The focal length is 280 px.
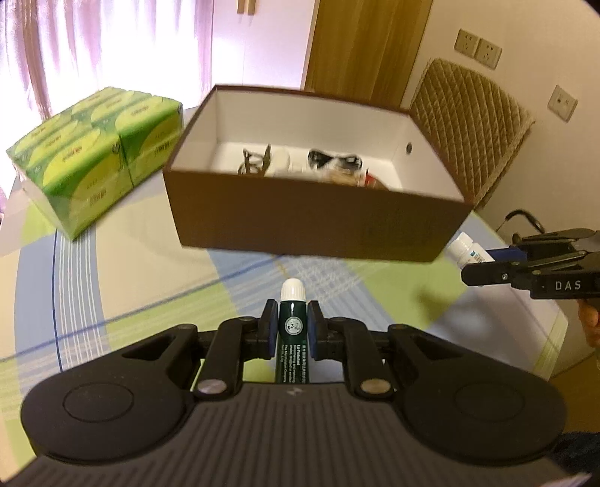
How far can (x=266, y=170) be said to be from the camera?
0.445 meters

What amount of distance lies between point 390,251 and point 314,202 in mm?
133

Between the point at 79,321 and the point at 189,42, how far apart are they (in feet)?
4.586

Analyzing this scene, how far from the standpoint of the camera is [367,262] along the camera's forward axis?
35.9 centimetres

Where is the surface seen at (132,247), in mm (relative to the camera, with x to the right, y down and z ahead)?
(-212, 11, 319)

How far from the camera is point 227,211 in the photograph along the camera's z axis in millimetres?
286

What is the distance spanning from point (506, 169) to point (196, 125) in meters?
0.925

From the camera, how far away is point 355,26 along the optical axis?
61.7 cm

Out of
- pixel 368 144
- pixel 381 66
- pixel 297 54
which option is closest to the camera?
pixel 368 144

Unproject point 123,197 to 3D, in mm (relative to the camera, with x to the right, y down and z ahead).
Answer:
(-266, -64, 370)

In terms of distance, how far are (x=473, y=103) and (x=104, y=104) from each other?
1005 millimetres

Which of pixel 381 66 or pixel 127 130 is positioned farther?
pixel 381 66

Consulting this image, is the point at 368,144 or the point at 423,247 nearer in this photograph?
the point at 423,247

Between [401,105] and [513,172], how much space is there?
21.27 inches

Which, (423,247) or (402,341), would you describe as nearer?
(402,341)

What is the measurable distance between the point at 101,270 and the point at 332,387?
1.120 ft

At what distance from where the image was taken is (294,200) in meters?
0.275

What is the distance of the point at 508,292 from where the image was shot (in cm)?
35.6

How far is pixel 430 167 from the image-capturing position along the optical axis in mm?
381

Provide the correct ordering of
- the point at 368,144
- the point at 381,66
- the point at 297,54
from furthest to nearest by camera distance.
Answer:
the point at 381,66 → the point at 297,54 → the point at 368,144

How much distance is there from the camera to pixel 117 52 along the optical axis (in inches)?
34.92

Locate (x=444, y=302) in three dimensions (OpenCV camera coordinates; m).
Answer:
(0.199, 0.085, 0.330)

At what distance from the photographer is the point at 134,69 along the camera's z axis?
1.011m
